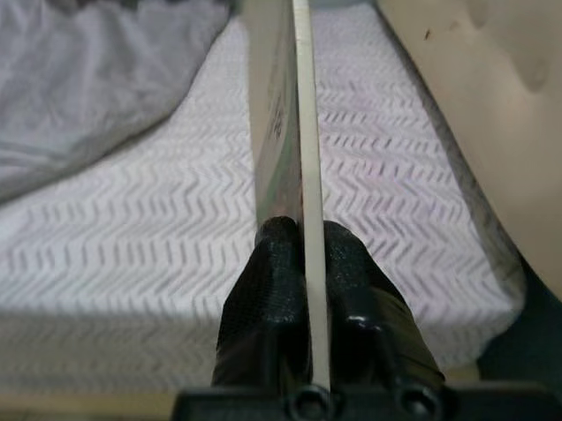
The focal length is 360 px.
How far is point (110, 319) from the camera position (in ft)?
1.27

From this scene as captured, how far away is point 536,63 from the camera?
1.105 feet

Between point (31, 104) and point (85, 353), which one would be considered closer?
point (85, 353)

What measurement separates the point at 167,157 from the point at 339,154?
0.847ft

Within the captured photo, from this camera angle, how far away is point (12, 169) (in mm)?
467

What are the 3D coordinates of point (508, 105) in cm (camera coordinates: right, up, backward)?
(23.9, 11.1, -37.2)

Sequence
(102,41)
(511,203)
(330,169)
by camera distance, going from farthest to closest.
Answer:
(102,41) → (330,169) → (511,203)

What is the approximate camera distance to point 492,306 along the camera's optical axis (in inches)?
14.70

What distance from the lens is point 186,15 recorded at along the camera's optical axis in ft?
2.93

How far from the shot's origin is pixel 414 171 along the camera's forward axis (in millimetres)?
503

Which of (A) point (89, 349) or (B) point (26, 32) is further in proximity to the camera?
(B) point (26, 32)

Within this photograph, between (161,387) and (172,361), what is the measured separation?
7.8 centimetres

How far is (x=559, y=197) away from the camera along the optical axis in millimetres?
302

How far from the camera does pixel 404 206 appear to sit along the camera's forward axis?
456mm

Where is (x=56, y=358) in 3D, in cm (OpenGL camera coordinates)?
(-27.9, -18.4, -44.4)

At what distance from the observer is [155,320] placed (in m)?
0.38

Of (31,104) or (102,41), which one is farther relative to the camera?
(102,41)

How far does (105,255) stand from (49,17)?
0.82 m

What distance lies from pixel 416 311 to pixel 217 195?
0.28 meters

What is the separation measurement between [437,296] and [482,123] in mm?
209

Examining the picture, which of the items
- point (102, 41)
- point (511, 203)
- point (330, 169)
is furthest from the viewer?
point (102, 41)

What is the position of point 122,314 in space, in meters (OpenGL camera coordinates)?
(-0.171, -0.112, -0.384)

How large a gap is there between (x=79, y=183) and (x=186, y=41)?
466 millimetres
